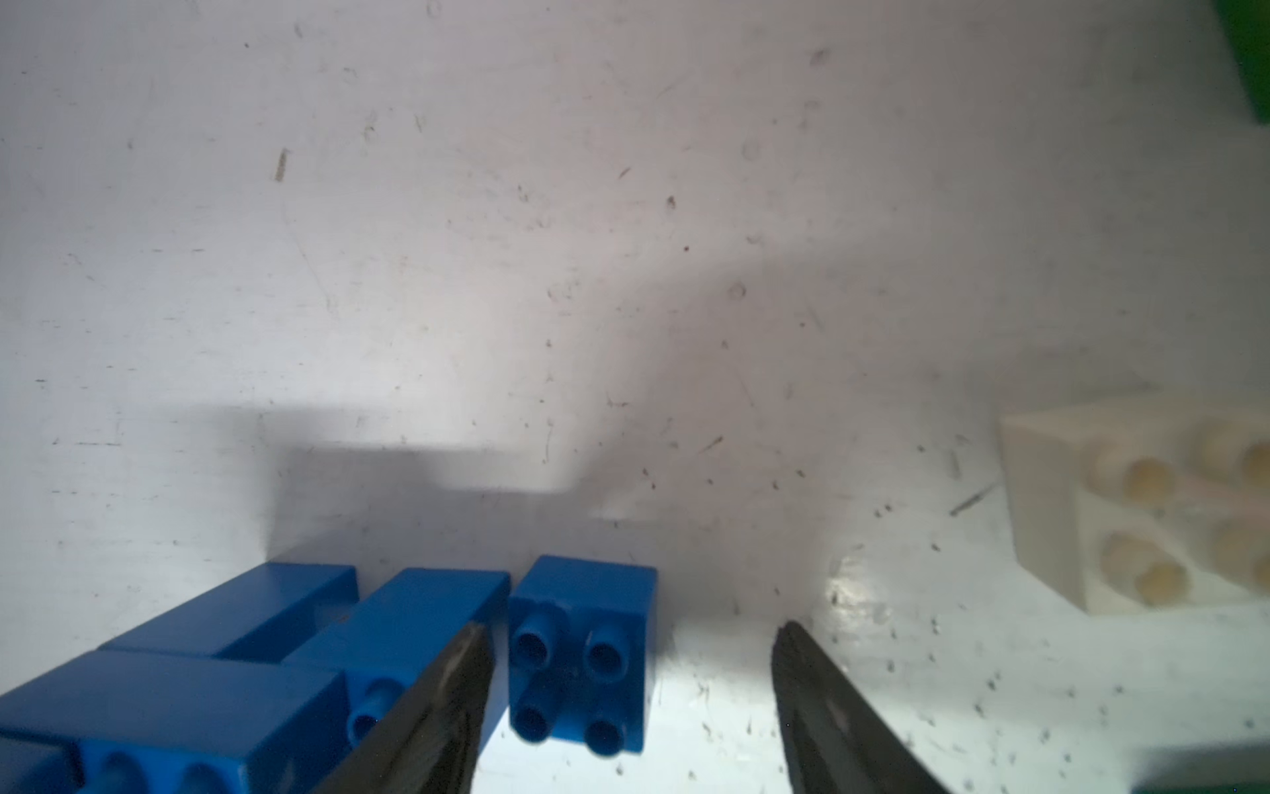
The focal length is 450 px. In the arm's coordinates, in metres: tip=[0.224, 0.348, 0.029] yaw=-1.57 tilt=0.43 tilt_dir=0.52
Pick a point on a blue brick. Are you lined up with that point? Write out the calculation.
Blue brick: at (579, 607)
Going straight down, the gripper lands at: (634, 646)
Offset right in the image ≈ -0.013 m
Offset up in the image ≈ 0.007 m
Image right, in the arm's axes = (cos(yaw), sin(yaw)) = (cos(-1.57), sin(-1.57)) = (0.001, -1.000)
Image up, in the arm's axes = (-sin(yaw), cos(yaw)) = (1.000, 0.001)
Move = offset right · image right + offset up · image up = -0.013 · (0.001, -1.000) + 0.007 · (1.000, 0.001) = (0.007, 0.013) m
Target = tip + move = (0.224, 0.348) + (0.007, 0.013) = (0.231, 0.361) m
Distance to move = √(0.007² + 0.013²) = 0.015 m
Lined up (within 0.02 m)? 0.015 < 0.02, so yes
